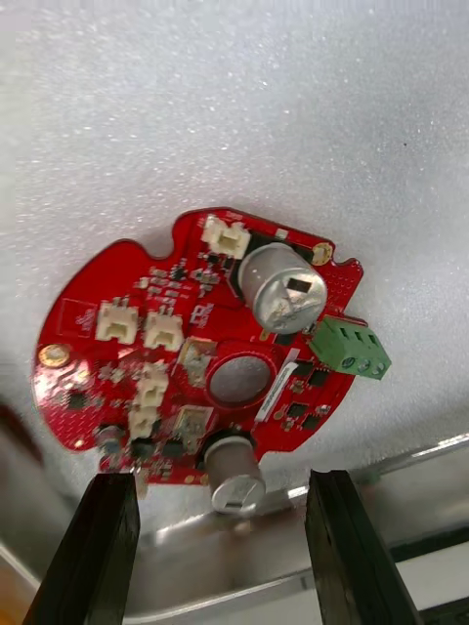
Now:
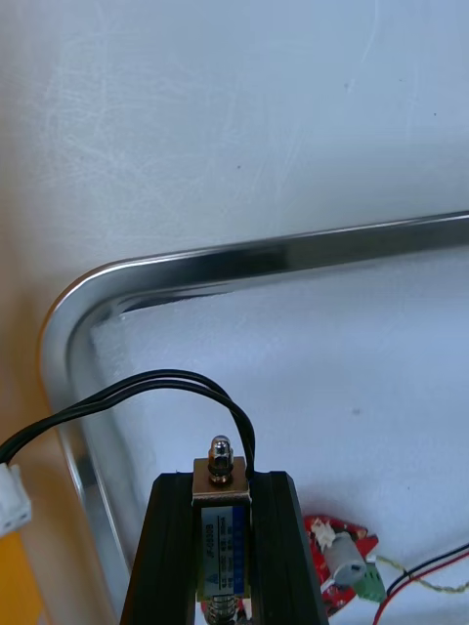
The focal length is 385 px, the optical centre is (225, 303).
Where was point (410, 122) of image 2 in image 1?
out of view
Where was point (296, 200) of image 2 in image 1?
out of view
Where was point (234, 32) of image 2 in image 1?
out of view
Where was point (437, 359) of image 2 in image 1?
out of view
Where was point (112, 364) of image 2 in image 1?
out of view
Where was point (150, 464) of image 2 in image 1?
out of view
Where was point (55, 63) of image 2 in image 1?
out of view
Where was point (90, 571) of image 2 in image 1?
out of view
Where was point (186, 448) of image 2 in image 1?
out of view
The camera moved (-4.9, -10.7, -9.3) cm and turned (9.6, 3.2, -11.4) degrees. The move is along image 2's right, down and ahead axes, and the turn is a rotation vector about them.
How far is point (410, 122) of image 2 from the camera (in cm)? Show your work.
Match in image 1: out of view, so can't triangulate
Depth ≈ 14.8 cm
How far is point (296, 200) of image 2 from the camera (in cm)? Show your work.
Match in image 1: out of view, so can't triangulate
Depth ≈ 15.3 cm
